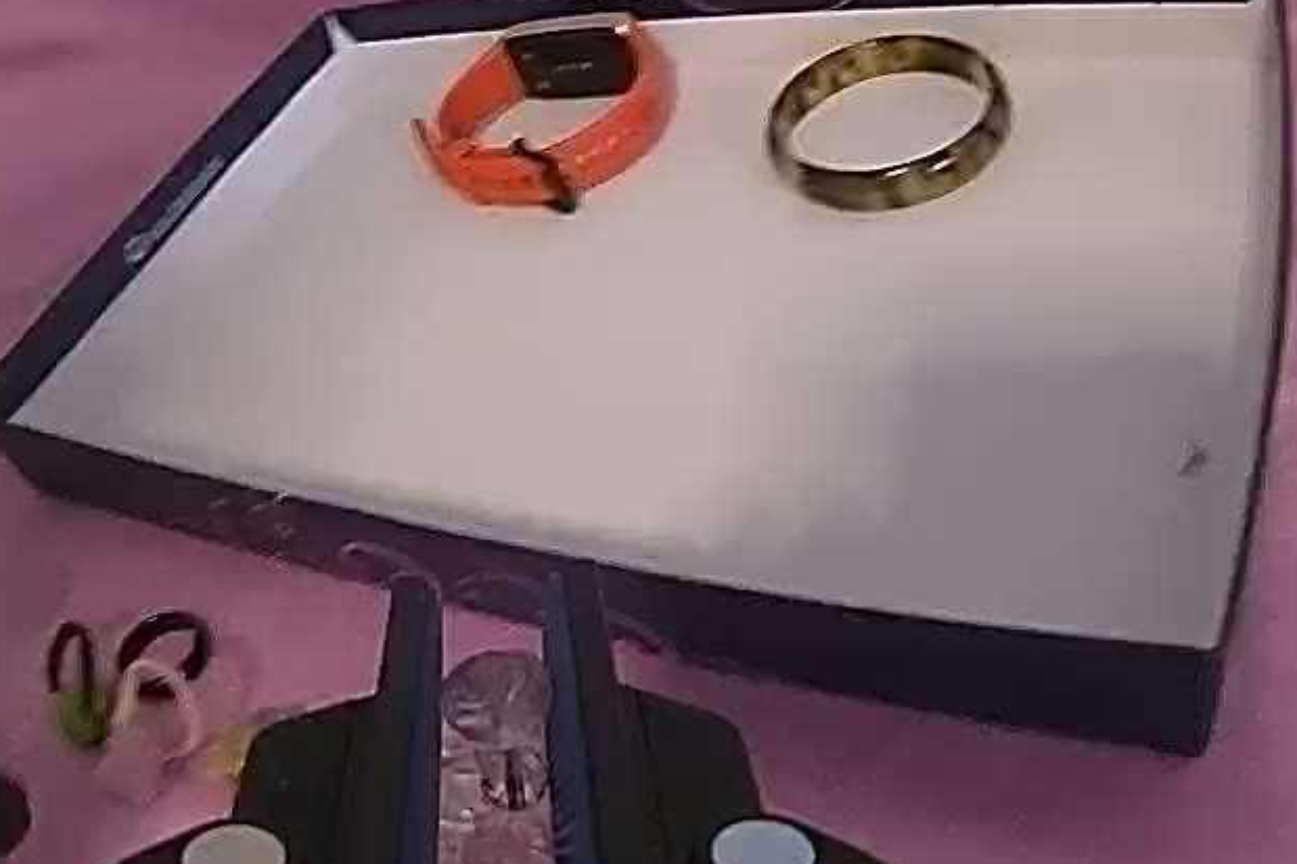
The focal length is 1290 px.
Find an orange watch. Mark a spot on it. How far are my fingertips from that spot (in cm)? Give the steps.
Where the fingertips would meet: at (493, 652), depth ≈ 12.9 cm
Orange watch: at (574, 63), depth ≈ 36.3 cm
Ahead = object depth - fingertip depth = 36.3 - 12.9 = 23.4 cm
Right of the fingertips ≈ 2.5 cm
Down from the fingertips ≈ -10.4 cm
Total distance = √(ahead² + right² + down²) = √(23.4² + 2.5² + (-10.4)²) = 25.7 cm
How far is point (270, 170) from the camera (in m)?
0.403
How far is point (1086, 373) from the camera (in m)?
0.229
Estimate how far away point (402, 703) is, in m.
0.099
